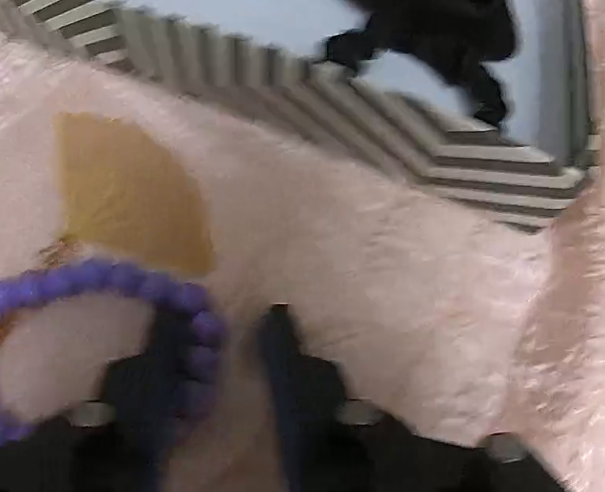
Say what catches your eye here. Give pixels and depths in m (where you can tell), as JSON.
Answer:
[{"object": "striped tray", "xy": [207, 47], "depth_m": 0.128}, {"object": "purple bead bracelet", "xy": [81, 340]}]

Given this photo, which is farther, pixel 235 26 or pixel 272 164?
pixel 235 26

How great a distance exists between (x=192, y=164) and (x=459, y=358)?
9.9cm

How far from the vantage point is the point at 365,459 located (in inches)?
2.96

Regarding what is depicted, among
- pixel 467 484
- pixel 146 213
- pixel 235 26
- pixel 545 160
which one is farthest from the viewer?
pixel 235 26

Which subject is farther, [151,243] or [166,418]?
[151,243]

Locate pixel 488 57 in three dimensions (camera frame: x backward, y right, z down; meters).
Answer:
(-0.171, 0.075, -0.070)

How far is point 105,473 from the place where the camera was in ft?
0.22

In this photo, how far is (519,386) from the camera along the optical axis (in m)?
0.12

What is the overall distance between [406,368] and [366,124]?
0.07 meters

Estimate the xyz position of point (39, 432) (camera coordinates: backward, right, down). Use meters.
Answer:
(-0.070, -0.043, 0.033)

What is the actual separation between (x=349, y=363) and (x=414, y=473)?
5.6 cm

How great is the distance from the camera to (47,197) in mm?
137

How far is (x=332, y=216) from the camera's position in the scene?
145 millimetres

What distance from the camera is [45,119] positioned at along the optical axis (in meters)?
0.15

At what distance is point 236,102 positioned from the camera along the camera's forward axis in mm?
149

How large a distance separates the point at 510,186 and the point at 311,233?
0.06 meters

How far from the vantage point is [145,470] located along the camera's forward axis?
0.07 meters
